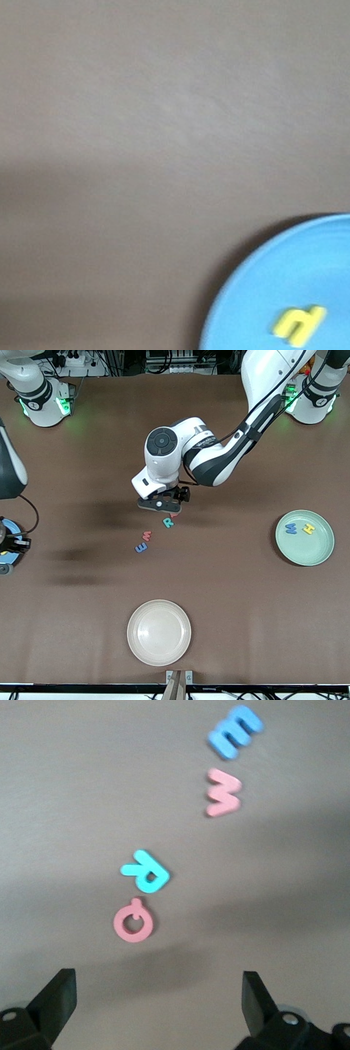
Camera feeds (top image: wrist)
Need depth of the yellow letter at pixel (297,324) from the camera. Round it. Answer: About 13 in.
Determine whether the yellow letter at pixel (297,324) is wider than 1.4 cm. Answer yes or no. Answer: Yes.
